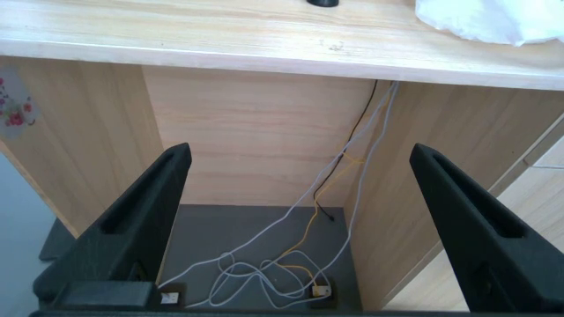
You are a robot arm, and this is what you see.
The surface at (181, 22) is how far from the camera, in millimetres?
337 millimetres.

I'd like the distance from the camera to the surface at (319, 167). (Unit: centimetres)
113.4 centimetres.

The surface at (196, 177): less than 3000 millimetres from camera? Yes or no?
Yes.

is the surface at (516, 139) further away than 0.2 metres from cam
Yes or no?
Yes.

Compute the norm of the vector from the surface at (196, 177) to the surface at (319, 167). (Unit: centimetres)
48.6 centimetres.

